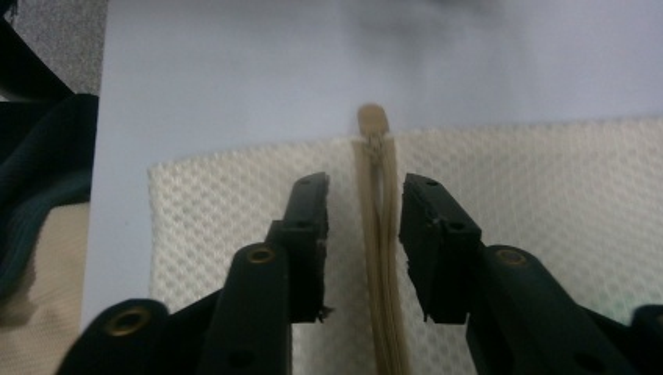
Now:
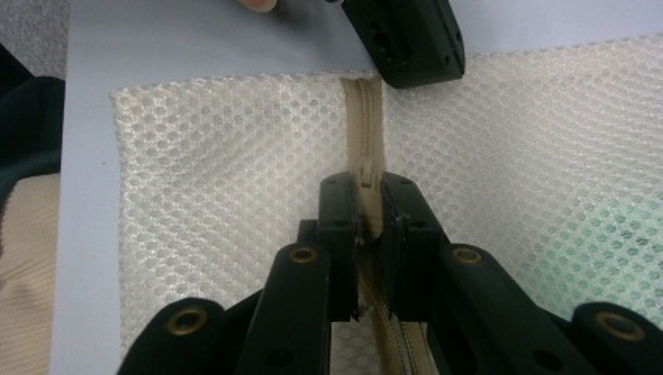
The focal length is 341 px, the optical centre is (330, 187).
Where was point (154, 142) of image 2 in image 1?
[180, 209]
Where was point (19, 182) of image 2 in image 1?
[52, 210]
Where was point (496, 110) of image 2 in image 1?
[513, 186]
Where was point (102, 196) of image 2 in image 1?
[127, 253]
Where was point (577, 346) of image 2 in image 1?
on the gripper
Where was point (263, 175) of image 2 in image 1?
hidden
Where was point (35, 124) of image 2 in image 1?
[68, 143]
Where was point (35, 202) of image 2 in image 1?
[65, 232]
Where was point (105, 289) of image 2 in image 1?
hidden
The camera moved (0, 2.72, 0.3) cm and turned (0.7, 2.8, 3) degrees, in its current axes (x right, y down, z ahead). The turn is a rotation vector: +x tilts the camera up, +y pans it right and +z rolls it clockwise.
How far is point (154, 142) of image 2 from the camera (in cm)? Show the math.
Match in image 1: (180, 209)
Lens distortion: small
Corrected for the turn = (180, 209) rotated by (-0.7, -2.8, -3) degrees = (161, 222)
Disparity in y = 222 - 142 = 80 px
Pixels from centre = 222 - 187 = 35 px
Depth = (focal length * move down - pixels from centre * move ahead) / disparity = (341 * 2.72 - 35 * 0.3) / 80 = (927.52 - 10.5) / 80 = 917.02 / 80 = 11.5 cm
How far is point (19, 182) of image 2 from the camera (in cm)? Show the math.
Match in image 1: (52, 210)
Lens distortion: small
Corrected for the turn = (52, 210) rotated by (-0.7, -2.8, -3) degrees = (25, 231)
Disparity in y = 231 - 182 = 49 px
Pixels from centre = 231 - 187 = 44 px
Depth = (focal length * move down - pixels from centre * move ahead) / disparity = (341 * 2.72 - 44 * 0.3) / 49 = (927.52 - 13.2) / 49 = 914.32 / 49 = 18.7 cm
